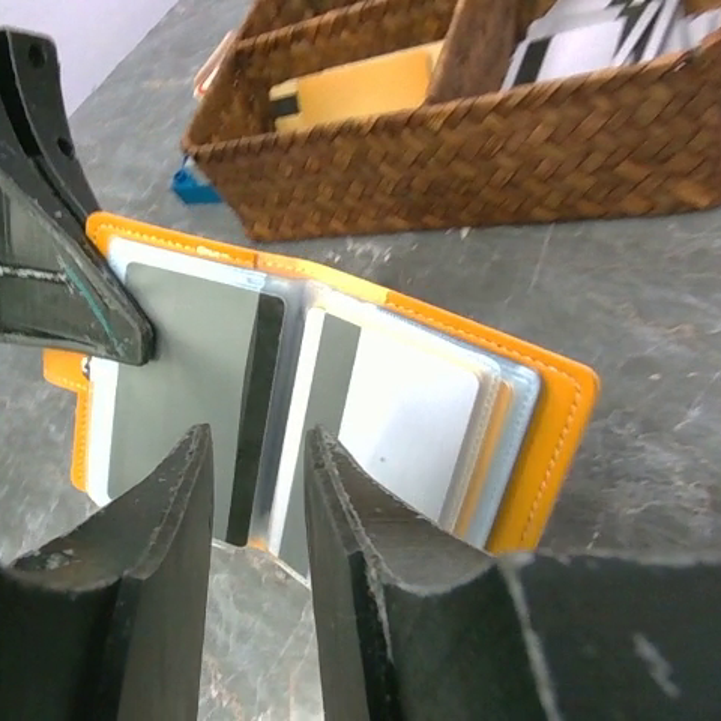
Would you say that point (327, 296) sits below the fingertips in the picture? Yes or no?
No.
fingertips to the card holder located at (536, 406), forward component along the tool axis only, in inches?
Around 0.3in forward.
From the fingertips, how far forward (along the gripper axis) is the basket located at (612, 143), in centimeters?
It's 15.0cm.
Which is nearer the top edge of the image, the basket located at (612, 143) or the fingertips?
The basket located at (612, 143) is closer to the top edge than the fingertips.
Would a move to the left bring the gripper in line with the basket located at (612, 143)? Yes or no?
No.
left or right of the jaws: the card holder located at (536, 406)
Right for the card holder located at (536, 406).
